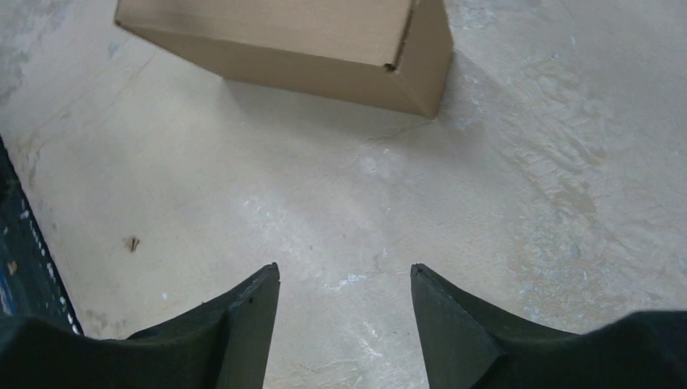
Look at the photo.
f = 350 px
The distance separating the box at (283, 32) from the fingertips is 10.8 centimetres.
